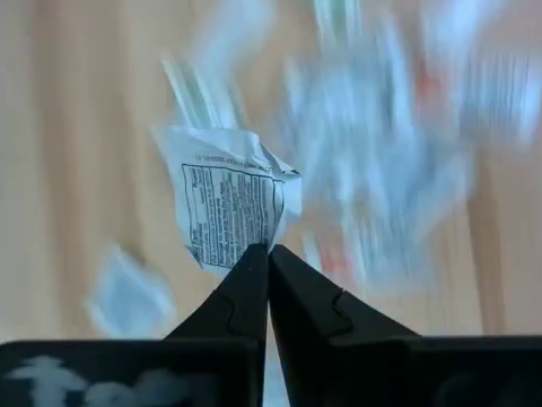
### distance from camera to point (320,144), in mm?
190

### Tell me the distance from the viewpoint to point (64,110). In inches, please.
9.0

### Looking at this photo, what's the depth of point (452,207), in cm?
18.3

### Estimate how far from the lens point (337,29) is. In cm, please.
19.1

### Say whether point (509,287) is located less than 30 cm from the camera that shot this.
yes

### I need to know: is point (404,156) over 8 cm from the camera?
yes

